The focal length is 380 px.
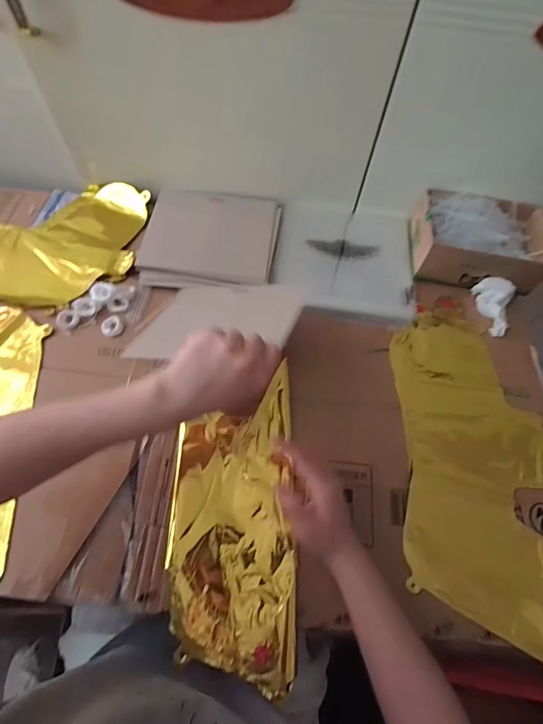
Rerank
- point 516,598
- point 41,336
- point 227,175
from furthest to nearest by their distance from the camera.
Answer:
point 227,175 > point 41,336 > point 516,598

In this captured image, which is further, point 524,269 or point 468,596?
point 524,269

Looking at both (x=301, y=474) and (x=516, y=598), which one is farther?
(x=516, y=598)

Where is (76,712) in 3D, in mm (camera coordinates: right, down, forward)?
(-123, 221, 238)

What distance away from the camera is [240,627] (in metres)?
0.384

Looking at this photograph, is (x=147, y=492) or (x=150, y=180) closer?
(x=147, y=492)

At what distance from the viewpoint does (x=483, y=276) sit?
564 mm

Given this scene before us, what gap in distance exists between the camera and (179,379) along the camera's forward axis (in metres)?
0.314

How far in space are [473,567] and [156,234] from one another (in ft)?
2.043

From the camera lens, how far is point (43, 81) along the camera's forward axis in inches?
18.98

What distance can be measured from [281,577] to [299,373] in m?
0.238

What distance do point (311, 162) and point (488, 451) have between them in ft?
1.751

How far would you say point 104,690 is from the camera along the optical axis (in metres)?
0.274

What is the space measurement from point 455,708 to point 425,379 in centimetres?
33.5

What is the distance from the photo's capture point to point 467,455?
1.529ft

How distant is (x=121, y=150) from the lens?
57.6cm

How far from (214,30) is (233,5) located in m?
0.138

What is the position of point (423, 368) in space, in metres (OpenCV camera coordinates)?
(0.209, 0.009, 0.517)

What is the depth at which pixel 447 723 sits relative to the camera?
1.026 feet

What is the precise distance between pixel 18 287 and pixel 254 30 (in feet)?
1.723

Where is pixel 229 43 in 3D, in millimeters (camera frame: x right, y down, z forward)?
(-60, -457, 539)

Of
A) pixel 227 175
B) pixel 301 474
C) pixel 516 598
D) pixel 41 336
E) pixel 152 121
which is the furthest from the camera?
pixel 227 175

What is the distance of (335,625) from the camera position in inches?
15.48
